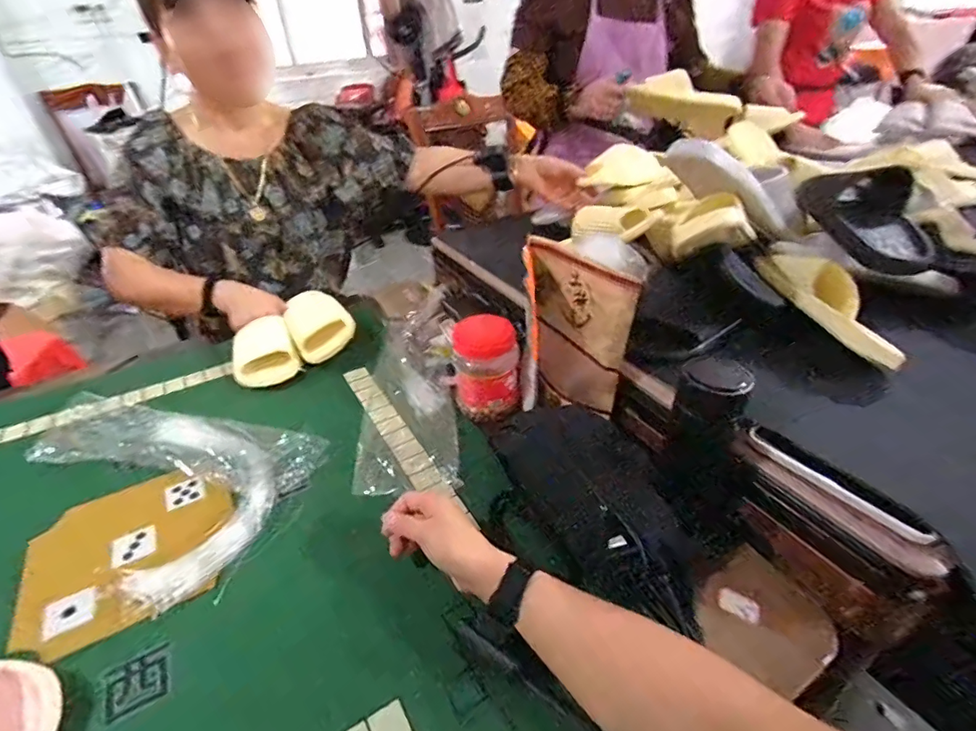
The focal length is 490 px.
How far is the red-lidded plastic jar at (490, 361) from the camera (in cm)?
71.3
